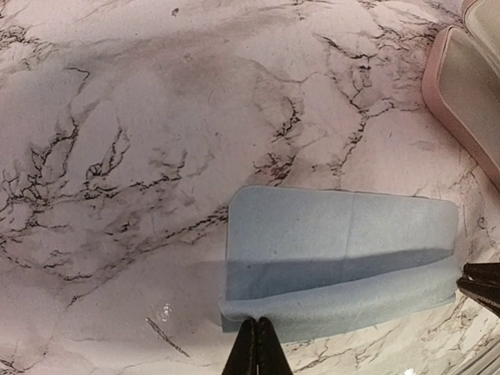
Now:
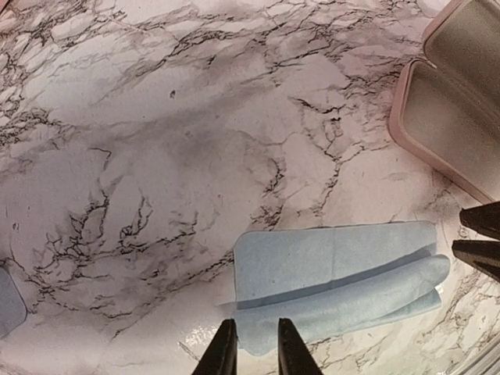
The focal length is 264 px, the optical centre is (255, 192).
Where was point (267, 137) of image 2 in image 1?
[284, 72]
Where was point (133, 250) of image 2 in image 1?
[100, 195]
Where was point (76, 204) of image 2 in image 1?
[40, 134]
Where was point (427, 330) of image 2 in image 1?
[433, 327]
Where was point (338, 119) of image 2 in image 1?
[368, 68]
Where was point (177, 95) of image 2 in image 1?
[181, 13]
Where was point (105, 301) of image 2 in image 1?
[61, 259]
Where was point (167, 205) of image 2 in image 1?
[149, 139]
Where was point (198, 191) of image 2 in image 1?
[190, 125]
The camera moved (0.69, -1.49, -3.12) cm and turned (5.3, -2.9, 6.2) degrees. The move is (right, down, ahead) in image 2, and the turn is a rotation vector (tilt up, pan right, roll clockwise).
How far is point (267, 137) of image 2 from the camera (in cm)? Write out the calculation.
In image 1: (284, 72)
Lens distortion: too large to triangulate
Depth by eye ≈ 14.8 cm
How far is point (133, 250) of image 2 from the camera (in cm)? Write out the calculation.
In image 1: (100, 195)
Lens distortion: too large to triangulate
Depth by eye ≈ 13.8 cm
